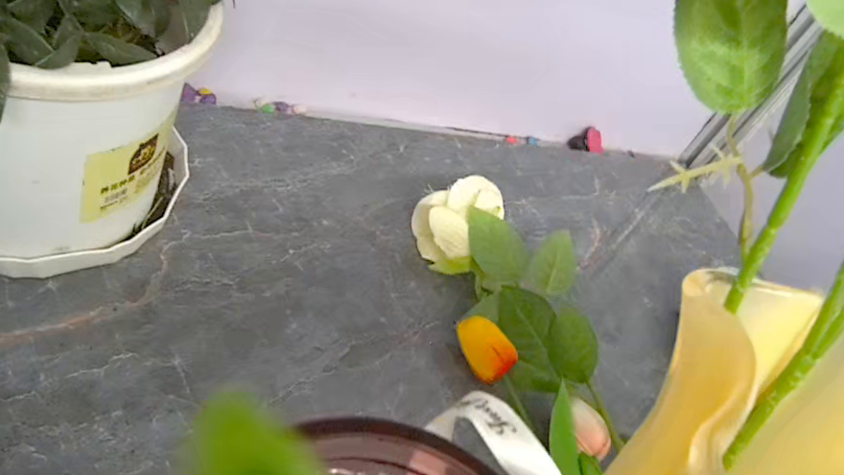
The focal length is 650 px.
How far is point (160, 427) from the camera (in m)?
0.34
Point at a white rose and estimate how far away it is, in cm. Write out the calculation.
Pixel: (441, 225)
Edge pixels: (427, 261), (481, 176)
Apparent size = sqrt((481 - 427)**2 + (261 - 176)**2) = 101 px
Physical size ~ 7.4 cm
Depth = focal length * physical size / apparent size = 650 * 7.4 / 101 = 47.6 cm
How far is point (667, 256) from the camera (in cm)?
65.2
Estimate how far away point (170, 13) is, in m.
0.30
